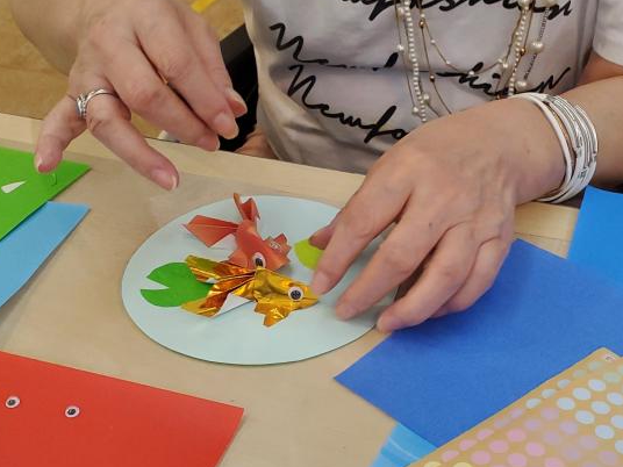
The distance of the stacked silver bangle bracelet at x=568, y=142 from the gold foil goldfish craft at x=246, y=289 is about 21.1 cm.
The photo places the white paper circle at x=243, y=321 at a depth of 61.6 cm.
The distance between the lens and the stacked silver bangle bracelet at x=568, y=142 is 66.9 cm.
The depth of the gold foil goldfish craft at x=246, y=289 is 62.9 cm.
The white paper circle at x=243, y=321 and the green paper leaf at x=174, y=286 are 4.9 cm apart.
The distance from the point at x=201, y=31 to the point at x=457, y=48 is 19.5 cm.
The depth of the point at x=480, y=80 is 78.1 cm.
